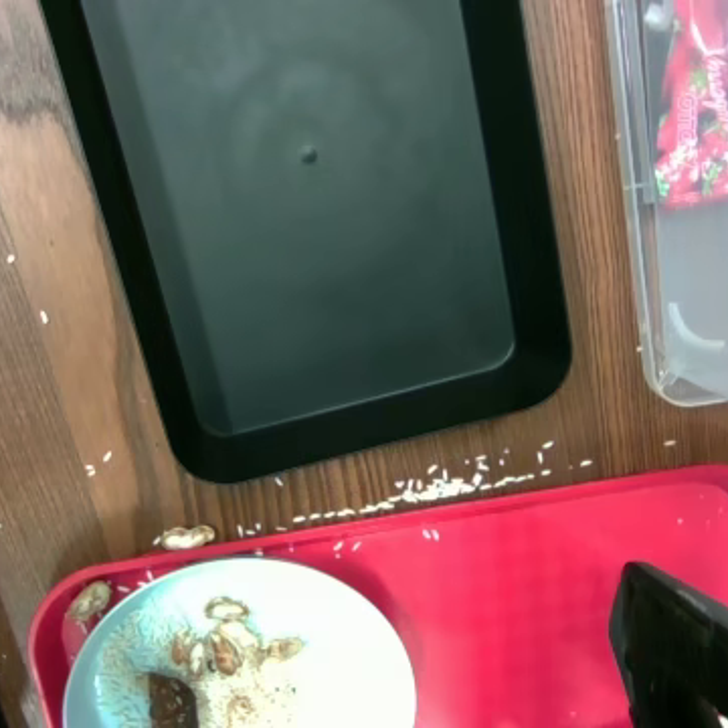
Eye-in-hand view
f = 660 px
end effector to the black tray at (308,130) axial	25.4 centimetres
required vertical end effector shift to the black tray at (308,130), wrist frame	up by 3.6 centimetres
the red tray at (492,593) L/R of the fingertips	right
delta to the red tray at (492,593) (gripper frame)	right by 10.7 centimetres, down by 20.3 centimetres, forward by 20.2 centimetres
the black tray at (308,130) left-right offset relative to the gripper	right by 0.4 centimetres
